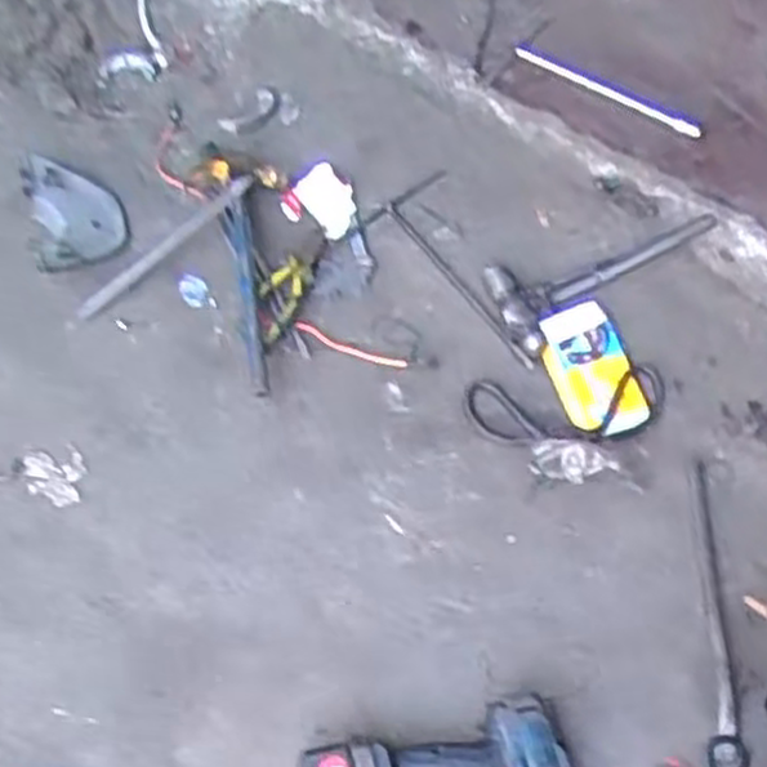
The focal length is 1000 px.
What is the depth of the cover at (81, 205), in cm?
126.8
